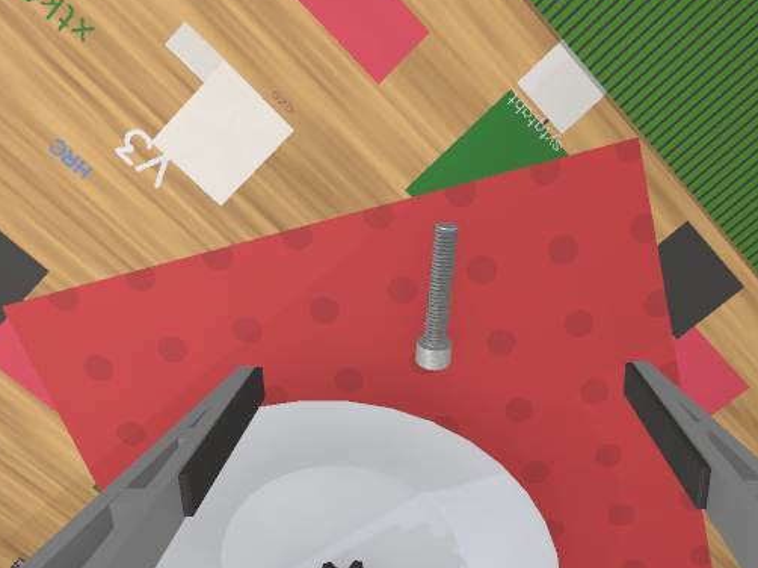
Operator: Determine the displacement, expressed in the gripper frame, that brings the fingertips to the plate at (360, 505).
(A) 0.033 meters to the left, 0.079 meters up, 0.041 meters forward
(B) 0.033 meters to the right, 0.079 meters up, 0.041 meters forward
(C) 0.033 meters to the right, 0.079 meters down, 0.041 meters forward
(D) 0.033 meters to the left, 0.079 meters down, 0.041 meters forward
Robot: D
Operator: The point at (408, 452) is on the left or the right of the end effector?
(A) left
(B) right
Robot: A
Operator: For alignment with the point at (136, 21), is a left correction of the hand required?
(A) Yes
(B) No
Robot: A
Operator: Homework: in the wrist camera image, how far above or below the gripper axis is the bolt?
Robot: 0.008 meters up.
Operator: what sideways move puts the gripper in line with the bolt?
Robot: 0.002 meters to the left.
